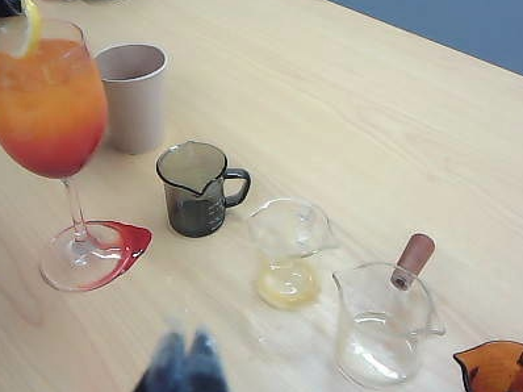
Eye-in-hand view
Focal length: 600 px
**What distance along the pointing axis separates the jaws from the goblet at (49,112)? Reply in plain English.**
Along the gripper's pointing direction, the goblet at (49,112) lies ahead of the fingertips by 259 millimeters.

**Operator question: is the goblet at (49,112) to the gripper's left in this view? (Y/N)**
Y

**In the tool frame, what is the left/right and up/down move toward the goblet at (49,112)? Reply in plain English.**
To center the goblet at (49,112) on the tool axis, the gripper moves 121 millimeters left and 119 millimeters down.

